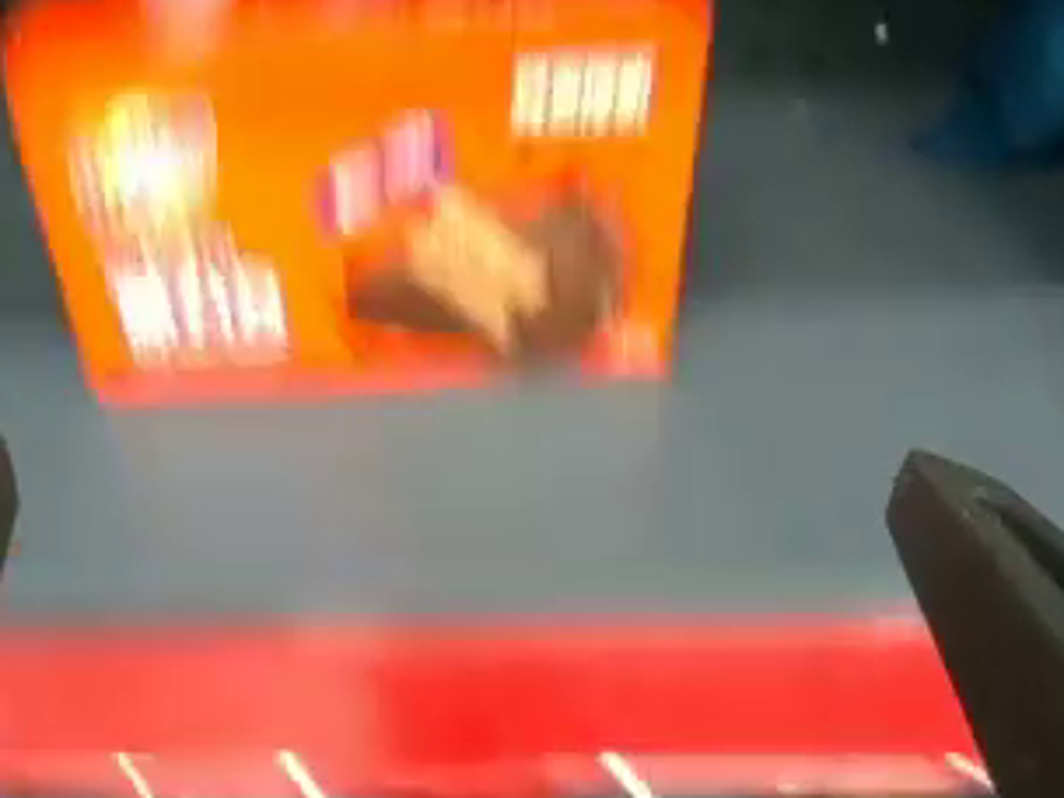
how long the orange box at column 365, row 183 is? Measured end to end, the orange box at column 365, row 183 is approximately 16.7 centimeters.
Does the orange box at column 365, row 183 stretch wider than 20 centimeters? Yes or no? No
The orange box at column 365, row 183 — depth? The orange box at column 365, row 183 is at a depth of 29.1 centimeters.
